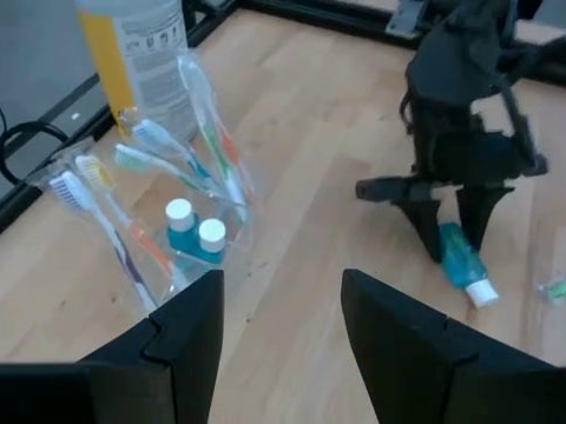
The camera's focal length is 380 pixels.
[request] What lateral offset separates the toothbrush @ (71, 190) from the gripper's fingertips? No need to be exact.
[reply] 0.13 metres to the left, more or less.
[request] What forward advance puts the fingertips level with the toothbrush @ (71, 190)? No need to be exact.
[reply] It's 0.14 metres.
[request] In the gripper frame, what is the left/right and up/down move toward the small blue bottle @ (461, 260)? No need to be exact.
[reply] Go 0.21 metres to the right and 0.12 metres down.
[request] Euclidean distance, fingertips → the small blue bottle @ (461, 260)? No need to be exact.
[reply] My estimate: 0.34 metres.
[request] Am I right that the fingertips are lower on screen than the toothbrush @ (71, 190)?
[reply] Yes.
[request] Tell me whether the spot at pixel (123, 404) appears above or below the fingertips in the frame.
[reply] In the frame, the spot at pixel (123, 404) is below the fingertips.
